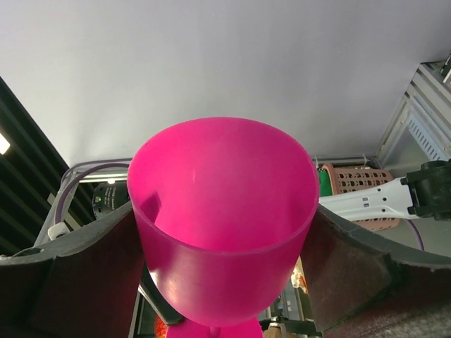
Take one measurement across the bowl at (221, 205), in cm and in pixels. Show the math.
Physical size: about 6.3 cm
Opposite edges: (137, 227), (309, 227)
Apparent size = 309 - 137 = 172 px
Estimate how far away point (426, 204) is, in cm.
40.4
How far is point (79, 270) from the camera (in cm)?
7.1
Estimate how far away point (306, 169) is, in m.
0.124
